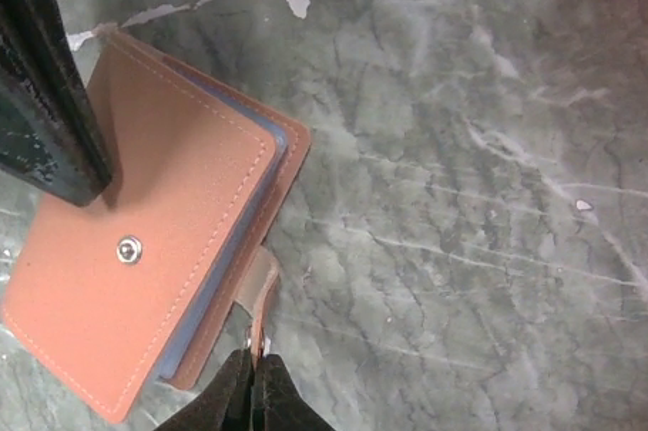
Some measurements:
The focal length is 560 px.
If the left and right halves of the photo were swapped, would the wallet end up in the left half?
No
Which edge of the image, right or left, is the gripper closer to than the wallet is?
Right
